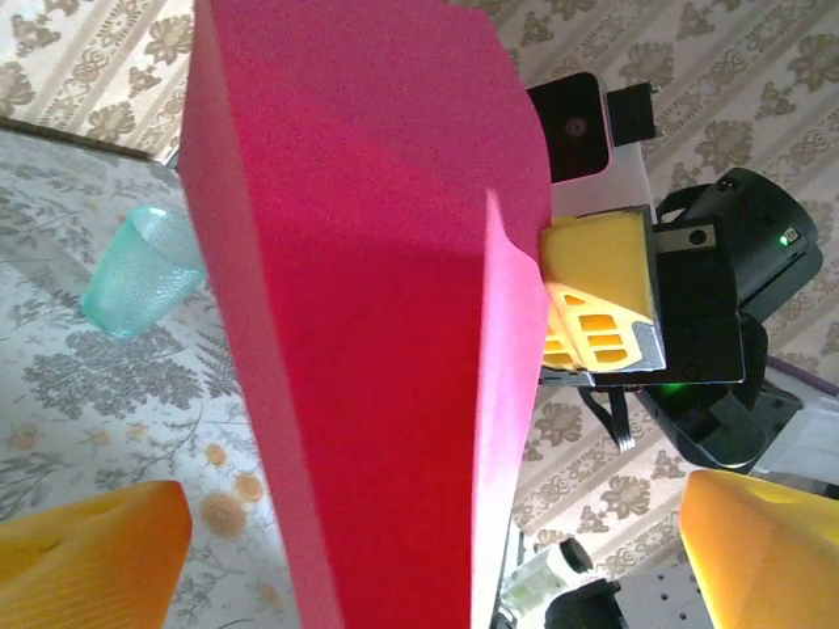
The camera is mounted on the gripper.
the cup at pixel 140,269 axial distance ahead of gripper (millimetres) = 307
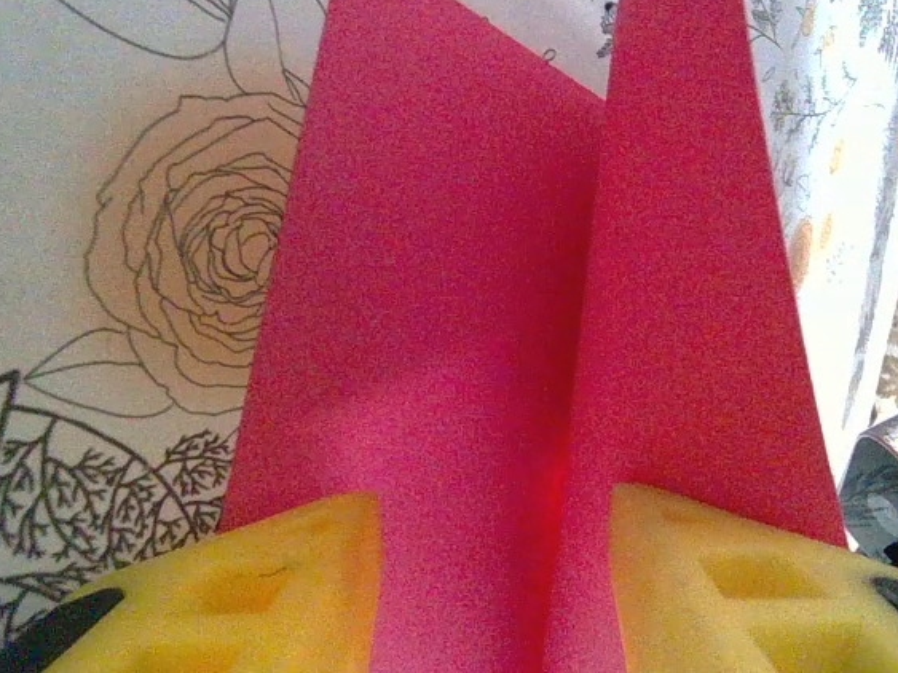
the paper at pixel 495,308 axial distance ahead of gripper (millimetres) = 29
